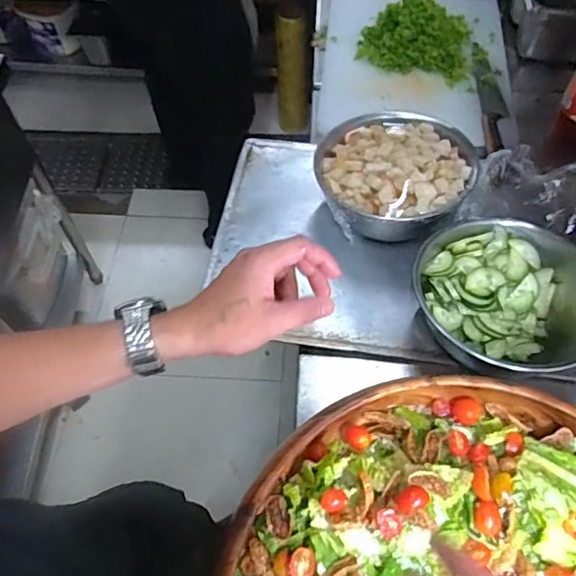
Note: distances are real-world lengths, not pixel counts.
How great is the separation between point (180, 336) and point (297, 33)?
5.630ft

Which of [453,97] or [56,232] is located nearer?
[453,97]

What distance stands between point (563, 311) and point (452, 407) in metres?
0.211

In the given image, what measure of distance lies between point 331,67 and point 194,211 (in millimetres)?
1053

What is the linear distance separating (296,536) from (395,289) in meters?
0.320

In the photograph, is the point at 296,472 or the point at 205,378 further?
the point at 205,378

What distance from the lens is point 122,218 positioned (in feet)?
6.097

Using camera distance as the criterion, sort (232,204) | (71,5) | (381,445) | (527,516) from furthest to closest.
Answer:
(71,5) > (232,204) > (381,445) > (527,516)

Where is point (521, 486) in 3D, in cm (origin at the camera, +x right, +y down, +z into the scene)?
(19.4, 16.4, 43.5)

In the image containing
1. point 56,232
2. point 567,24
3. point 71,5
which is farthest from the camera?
point 71,5

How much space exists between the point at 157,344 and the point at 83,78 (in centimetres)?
217.2

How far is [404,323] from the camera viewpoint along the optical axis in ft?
2.026

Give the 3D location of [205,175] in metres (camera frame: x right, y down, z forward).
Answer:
(-0.321, -0.435, 2.032)

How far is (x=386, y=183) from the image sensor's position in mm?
614

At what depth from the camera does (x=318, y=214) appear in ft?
2.382

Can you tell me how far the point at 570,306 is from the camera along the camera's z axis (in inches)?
23.59

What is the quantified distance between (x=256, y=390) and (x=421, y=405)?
1050 millimetres

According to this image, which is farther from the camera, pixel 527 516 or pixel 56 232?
pixel 56 232

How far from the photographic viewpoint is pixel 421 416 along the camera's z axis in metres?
0.500

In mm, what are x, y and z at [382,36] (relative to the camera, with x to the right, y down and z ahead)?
(158, -418, 875)

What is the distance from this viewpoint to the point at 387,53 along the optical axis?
2.839ft

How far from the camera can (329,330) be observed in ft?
2.048

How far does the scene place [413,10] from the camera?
85.7 centimetres
